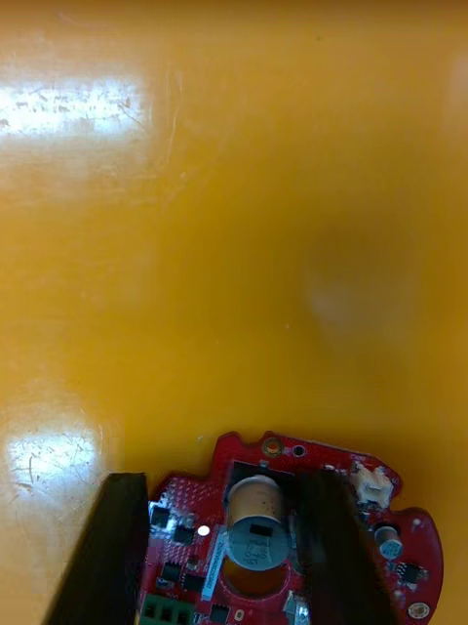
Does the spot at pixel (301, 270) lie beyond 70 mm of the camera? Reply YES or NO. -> YES.
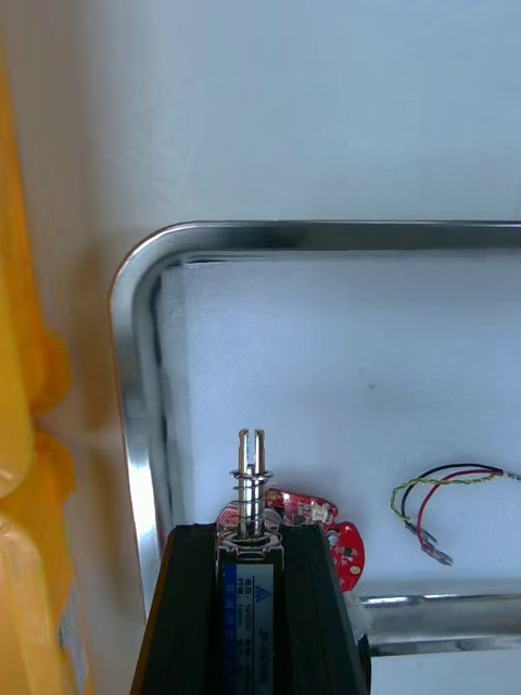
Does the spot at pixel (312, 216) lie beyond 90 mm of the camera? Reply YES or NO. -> YES.
